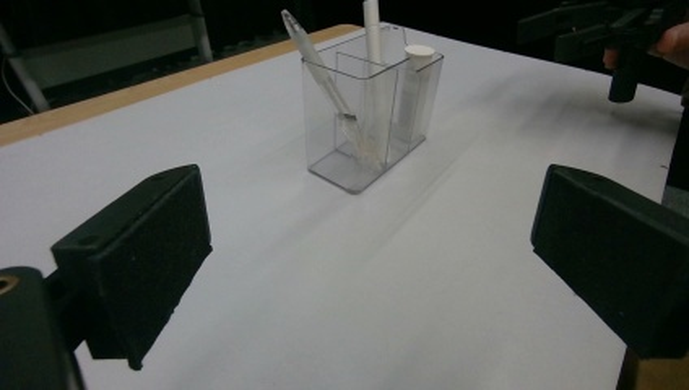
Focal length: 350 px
depth reading for the spot at x=420, y=299:
22.3 centimetres
distance the spot at x=332, y=281 to the spot at x=420, y=299:
5.7 centimetres
the spot at x=215, y=343 range from camera:
19.8 centimetres
far object the spot at x=316, y=85 vs the spot at x=147, y=278:
the spot at x=316, y=85
